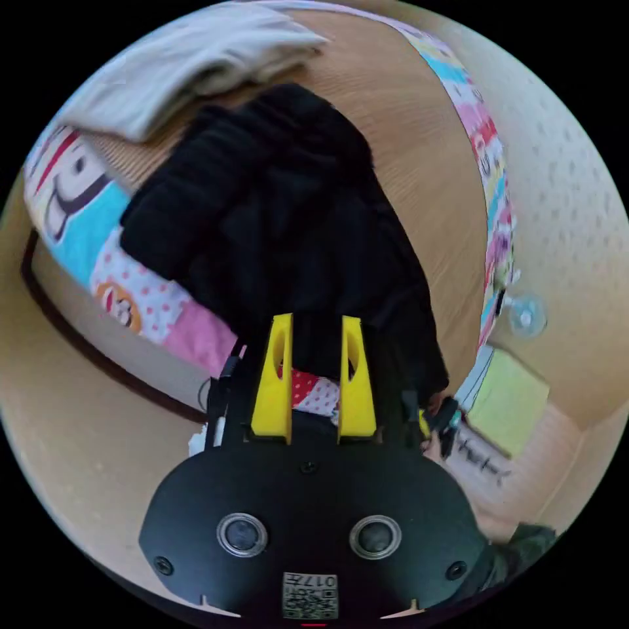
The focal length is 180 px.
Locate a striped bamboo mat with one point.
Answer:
[406,131]

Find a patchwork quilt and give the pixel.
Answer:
(164,301)

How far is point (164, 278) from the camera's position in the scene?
0.20 metres

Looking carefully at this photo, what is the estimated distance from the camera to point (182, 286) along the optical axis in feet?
0.73

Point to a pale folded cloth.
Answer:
[183,58]

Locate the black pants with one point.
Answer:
(282,216)
